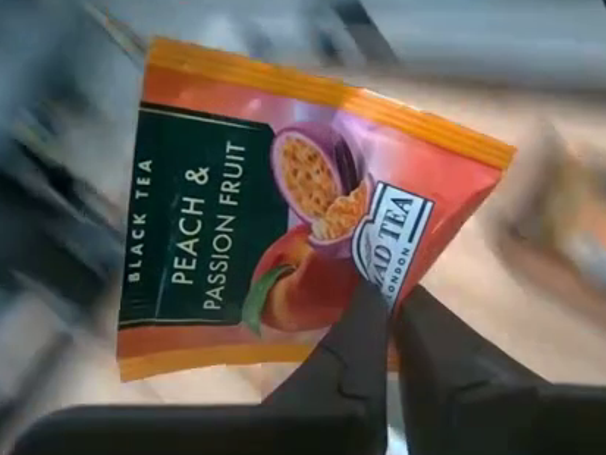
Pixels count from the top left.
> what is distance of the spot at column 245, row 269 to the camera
about 114 mm
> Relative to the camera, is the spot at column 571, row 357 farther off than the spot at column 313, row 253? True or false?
true
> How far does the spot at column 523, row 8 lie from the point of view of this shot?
about 1482 mm
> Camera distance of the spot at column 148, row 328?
about 116 mm
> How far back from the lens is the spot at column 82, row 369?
about 564 mm
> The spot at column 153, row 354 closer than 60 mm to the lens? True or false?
false
